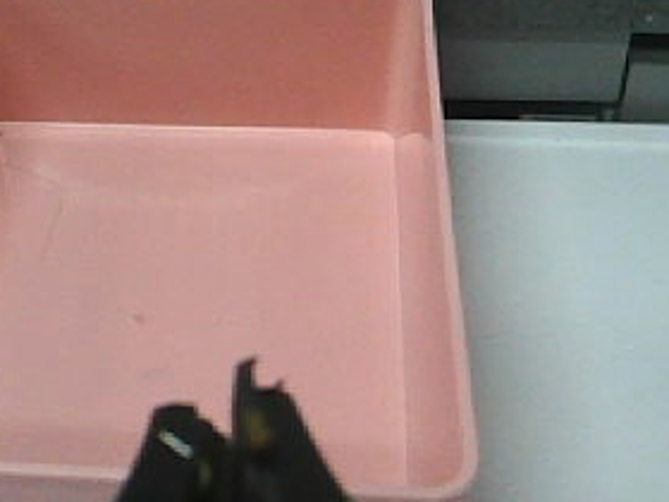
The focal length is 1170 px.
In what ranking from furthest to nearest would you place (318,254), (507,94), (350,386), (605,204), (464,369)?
1. (507,94)
2. (605,204)
3. (318,254)
4. (350,386)
5. (464,369)

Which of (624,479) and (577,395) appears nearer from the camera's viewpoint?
(624,479)

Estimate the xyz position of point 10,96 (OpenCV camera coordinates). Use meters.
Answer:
(-0.166, -0.079, 0.589)

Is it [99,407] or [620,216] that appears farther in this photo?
[620,216]

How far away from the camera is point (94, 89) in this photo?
586 mm

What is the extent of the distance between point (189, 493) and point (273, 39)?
1.600ft

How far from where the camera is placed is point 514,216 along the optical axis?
1.831 ft

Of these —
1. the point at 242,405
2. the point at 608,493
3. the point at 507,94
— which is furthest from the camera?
the point at 507,94

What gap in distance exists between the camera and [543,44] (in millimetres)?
603

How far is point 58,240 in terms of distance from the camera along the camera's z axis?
1.736 ft

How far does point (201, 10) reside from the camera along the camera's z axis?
557 mm

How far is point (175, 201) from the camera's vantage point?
0.553 m

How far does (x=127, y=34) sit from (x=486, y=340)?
0.226 m

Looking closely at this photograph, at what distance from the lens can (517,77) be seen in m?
0.618

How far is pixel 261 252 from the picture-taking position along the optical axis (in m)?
0.529

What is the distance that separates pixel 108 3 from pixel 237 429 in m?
0.473

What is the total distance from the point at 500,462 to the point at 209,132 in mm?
237

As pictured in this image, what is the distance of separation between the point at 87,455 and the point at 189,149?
0.642ft

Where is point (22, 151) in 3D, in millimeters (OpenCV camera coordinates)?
(-157, -50, 581)

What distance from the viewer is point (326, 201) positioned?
556 mm

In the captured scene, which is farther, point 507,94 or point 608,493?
point 507,94

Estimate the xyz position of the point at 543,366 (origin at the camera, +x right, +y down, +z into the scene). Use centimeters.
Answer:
(8.2, 4.6, 48.7)

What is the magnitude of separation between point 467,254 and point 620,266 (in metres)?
0.065
